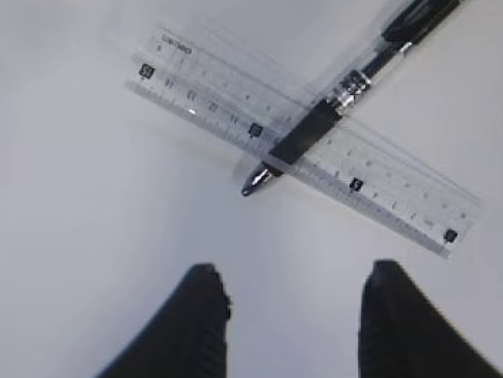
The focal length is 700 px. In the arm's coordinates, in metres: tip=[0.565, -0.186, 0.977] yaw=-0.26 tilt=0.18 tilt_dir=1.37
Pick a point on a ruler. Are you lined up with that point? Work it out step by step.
Ruler: at (238, 98)
Going straight down, the gripper lands at: (285, 92)
Error right in the image ≈ -0.021 m
Error up in the image ≈ -0.002 m
Image right, in the arm's axes = (cos(yaw), sin(yaw)) = (cos(-0.26), sin(-0.26)) = (0.966, -0.257)
Image up, in the arm's axes = (-sin(yaw), cos(yaw)) = (0.257, 0.966)
Move = error right × image right + error up × image up = -0.021 × (0.966, -0.257) + (-0.002) × (0.257, 0.966) = (-0.021, 0.003) m
New position = tip + move = (0.565, -0.186) + (-0.021, 0.003) = (0.544, -0.183) m
Length of the move = √((-0.021)² + 0.003²) = 0.021 m
Lined up (within 0.02 m)? 0.021 ≥ 0.02, so no
